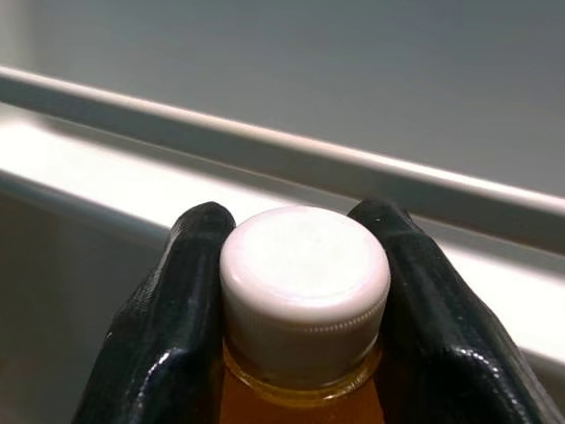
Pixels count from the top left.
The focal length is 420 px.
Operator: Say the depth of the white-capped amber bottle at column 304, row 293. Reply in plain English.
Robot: From the viewpoint of this photo, the white-capped amber bottle at column 304, row 293 is 2.5 inches away.
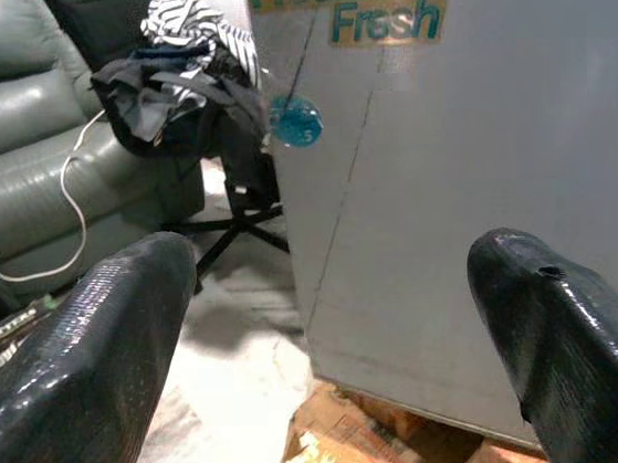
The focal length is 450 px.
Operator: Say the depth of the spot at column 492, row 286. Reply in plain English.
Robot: From the viewpoint of this photo, the spot at column 492, row 286 is 3.6 inches away.
